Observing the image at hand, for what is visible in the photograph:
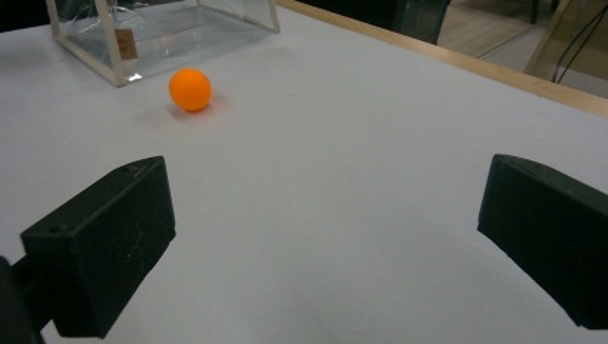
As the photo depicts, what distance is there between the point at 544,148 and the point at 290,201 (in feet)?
0.753

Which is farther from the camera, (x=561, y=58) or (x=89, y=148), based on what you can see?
(x=561, y=58)

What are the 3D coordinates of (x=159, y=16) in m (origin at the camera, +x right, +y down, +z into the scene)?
(-0.251, -0.271, 0.541)

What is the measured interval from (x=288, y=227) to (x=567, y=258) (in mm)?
162

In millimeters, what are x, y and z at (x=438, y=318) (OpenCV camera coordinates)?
(73, 80, 168)

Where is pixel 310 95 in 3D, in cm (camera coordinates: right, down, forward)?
(0.8, -8.4, 34.3)

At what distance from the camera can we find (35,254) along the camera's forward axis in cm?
5.3

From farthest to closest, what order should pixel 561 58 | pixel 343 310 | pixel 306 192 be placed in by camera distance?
pixel 561 58
pixel 306 192
pixel 343 310

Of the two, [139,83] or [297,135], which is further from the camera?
[139,83]

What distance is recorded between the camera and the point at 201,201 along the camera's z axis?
229mm

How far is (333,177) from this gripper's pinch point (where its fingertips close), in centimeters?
13.7

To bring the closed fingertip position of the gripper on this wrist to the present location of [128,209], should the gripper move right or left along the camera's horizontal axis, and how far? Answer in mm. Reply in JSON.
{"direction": "left", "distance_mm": 47}

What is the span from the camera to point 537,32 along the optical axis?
238.1cm

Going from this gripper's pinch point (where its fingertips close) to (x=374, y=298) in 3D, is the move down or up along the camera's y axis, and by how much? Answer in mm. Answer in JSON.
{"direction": "down", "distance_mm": 66}

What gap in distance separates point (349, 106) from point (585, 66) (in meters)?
1.343

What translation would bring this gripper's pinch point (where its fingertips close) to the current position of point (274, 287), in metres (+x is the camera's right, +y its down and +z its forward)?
(-0.026, 0.061, 0.069)

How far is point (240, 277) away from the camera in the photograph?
0.185 metres

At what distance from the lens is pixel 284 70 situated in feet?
1.268

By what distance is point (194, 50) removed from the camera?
42.6 cm

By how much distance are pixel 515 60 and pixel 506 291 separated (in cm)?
233.4

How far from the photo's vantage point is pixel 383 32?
1.749 ft

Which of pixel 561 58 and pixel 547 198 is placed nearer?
pixel 547 198

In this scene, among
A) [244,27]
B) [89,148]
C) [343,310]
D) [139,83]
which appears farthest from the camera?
[244,27]

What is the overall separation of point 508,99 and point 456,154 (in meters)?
0.128

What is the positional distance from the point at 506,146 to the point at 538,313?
0.503ft

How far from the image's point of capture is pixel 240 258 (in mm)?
195

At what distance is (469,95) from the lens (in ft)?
1.126
